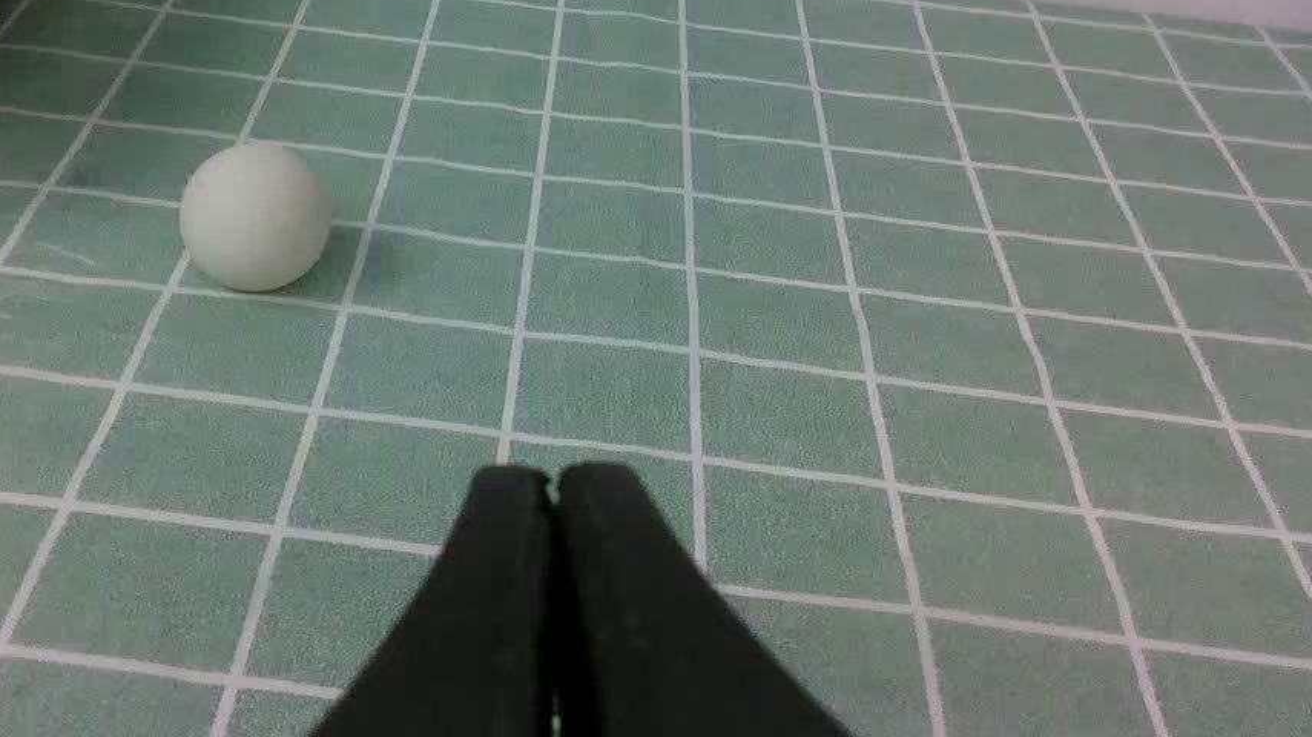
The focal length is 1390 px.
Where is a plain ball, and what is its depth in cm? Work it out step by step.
Pixel: (255, 217)
Edges: (178, 216), (332, 216)
Span in the image = 332 - 178 = 154 px
True span: about 4.1 cm
Depth = focal length * true span / span in the image = 1390 * 4.1 / 154 = 37.0 cm
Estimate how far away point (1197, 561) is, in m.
0.344
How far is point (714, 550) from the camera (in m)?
0.327
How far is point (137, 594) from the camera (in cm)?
29.8
